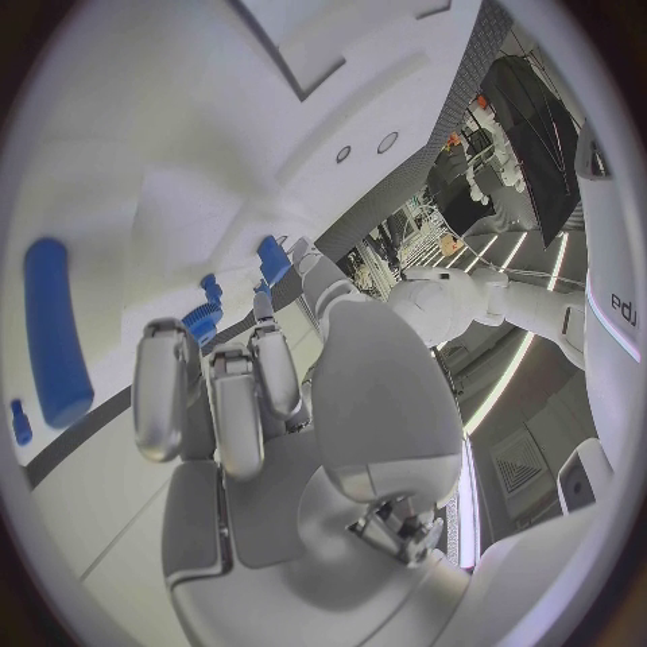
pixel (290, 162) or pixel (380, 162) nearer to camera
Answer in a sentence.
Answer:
Of pixel (290, 162) and pixel (380, 162), the shallower in depth is pixel (290, 162).
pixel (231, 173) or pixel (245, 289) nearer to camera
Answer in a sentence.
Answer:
Of pixel (231, 173) and pixel (245, 289), the shallower in depth is pixel (231, 173).
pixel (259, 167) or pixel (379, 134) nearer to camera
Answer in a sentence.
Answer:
Of pixel (259, 167) and pixel (379, 134), the shallower in depth is pixel (259, 167).
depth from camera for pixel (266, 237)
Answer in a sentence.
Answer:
The z-distance from the camera to pixel (266, 237) is 14.9 cm.
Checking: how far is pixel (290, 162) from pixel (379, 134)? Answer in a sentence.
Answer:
The straight-line distance between pixel (290, 162) and pixel (379, 134) is 7.8 cm.
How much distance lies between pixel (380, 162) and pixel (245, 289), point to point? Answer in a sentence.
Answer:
The direct distance between pixel (380, 162) and pixel (245, 289) works out to 20.1 cm.
